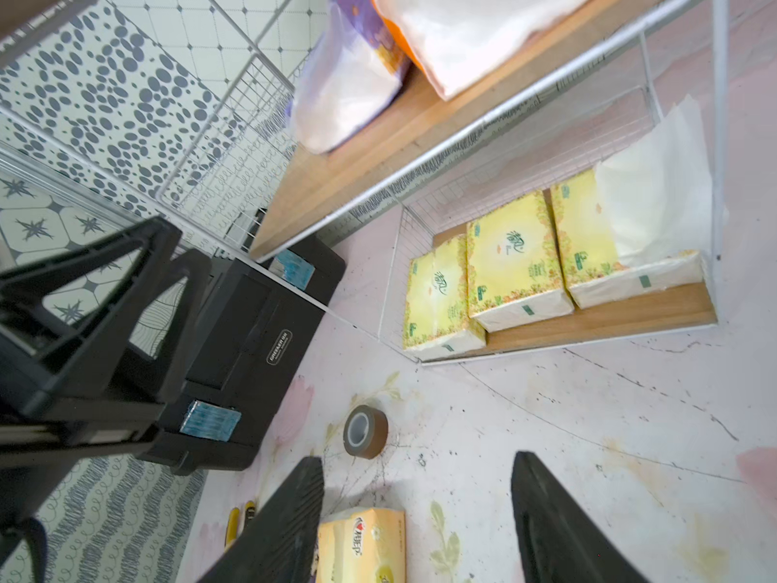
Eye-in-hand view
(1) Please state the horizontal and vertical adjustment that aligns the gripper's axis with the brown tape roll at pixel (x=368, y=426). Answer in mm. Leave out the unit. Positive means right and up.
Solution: (-59, -239)
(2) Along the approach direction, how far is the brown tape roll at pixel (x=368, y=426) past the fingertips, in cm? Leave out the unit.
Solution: 22.6
